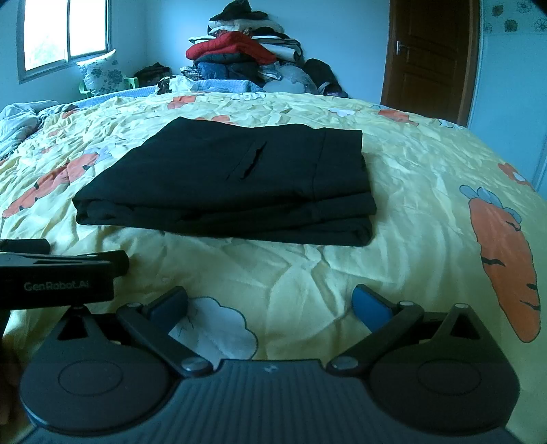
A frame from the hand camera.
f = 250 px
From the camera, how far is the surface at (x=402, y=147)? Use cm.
about 34.8 cm
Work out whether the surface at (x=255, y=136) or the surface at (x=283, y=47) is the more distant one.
the surface at (x=283, y=47)
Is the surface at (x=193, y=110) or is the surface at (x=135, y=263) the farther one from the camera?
the surface at (x=193, y=110)
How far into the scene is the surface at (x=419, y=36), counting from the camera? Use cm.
about 155.3 cm
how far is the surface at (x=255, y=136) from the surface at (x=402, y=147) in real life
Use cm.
about 23.7 cm
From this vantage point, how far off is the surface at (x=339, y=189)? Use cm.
about 18.4 cm
